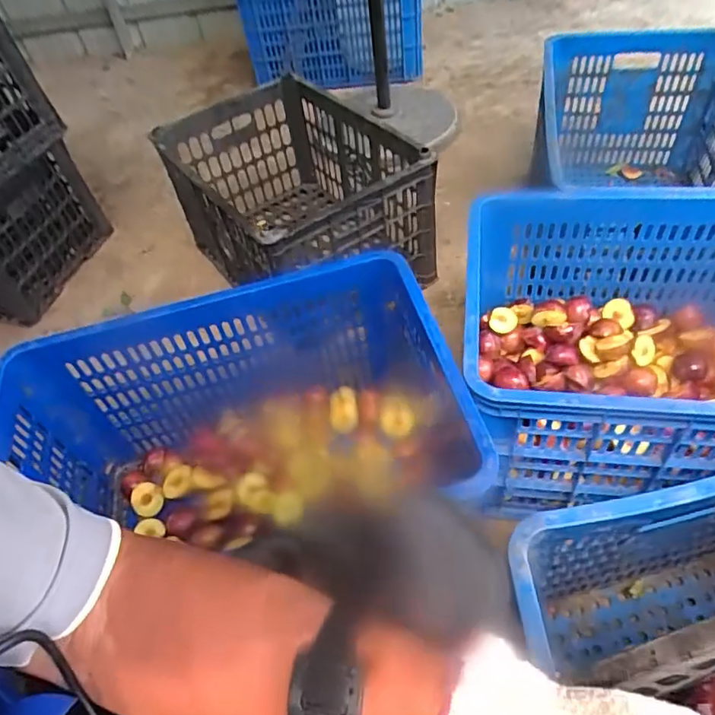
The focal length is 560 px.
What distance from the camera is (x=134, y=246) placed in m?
1.27

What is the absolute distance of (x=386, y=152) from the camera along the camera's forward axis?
1.00 meters

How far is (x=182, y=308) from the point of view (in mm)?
704

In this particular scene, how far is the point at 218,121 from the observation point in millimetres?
1093

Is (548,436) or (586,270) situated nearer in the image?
(548,436)

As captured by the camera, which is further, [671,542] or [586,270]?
[586,270]

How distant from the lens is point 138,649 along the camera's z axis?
0.940 feet

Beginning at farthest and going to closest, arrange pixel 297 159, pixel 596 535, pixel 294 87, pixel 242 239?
pixel 297 159 > pixel 294 87 > pixel 242 239 > pixel 596 535

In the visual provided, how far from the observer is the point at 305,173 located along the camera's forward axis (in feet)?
4.08

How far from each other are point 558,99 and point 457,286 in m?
0.55

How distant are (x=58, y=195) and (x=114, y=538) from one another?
109.8cm

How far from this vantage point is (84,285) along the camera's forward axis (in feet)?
3.84

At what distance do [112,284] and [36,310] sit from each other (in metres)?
0.16

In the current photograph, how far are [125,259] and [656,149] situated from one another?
122.8 centimetres

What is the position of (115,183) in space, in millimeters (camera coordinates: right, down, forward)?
(-633, -454, 1465)

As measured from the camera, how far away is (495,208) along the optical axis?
794 mm

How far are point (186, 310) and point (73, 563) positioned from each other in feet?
1.48

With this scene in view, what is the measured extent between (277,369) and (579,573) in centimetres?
49.5

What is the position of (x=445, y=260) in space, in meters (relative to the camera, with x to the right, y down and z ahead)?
(0.184, -0.203, 1.174)

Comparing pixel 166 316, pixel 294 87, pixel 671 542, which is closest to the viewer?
pixel 671 542

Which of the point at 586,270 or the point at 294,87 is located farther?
the point at 294,87

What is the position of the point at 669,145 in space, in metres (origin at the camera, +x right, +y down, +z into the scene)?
(0.719, -0.488, 1.290)

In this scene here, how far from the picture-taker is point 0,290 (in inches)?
43.47
